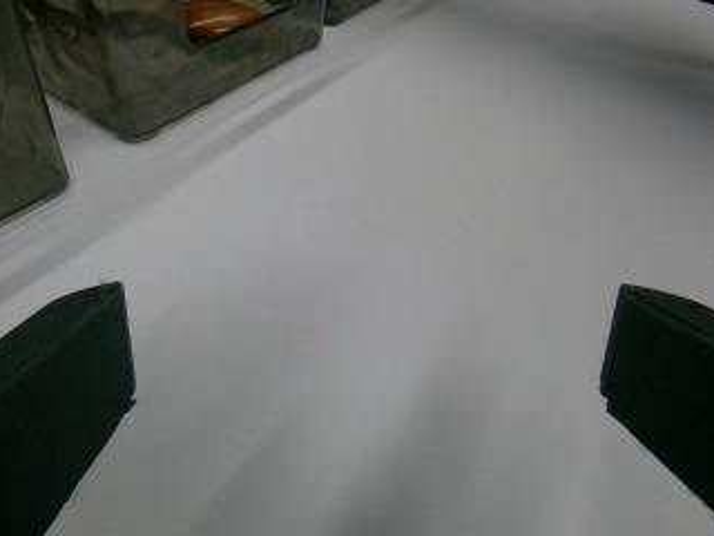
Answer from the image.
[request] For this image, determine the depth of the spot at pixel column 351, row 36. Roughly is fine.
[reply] 31 cm.
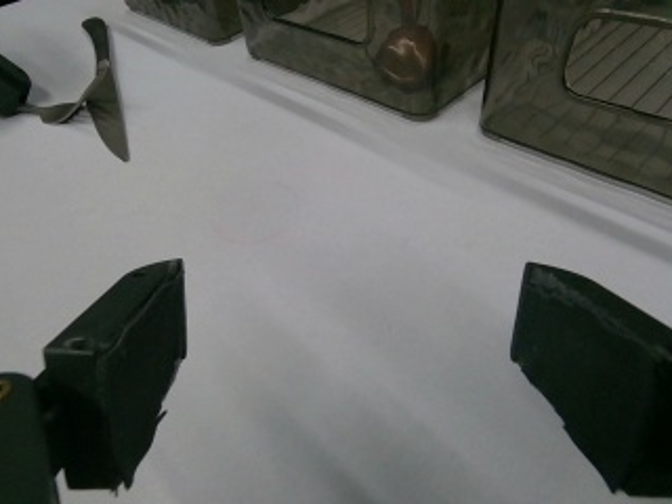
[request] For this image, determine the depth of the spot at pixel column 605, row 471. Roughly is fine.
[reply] 8 cm.
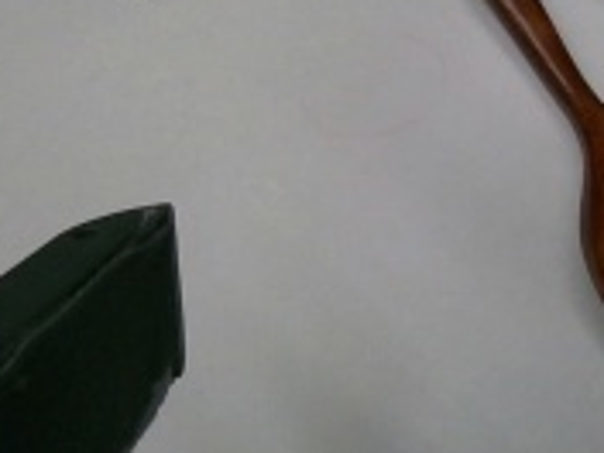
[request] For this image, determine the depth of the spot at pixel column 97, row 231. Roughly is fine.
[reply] 8 cm.
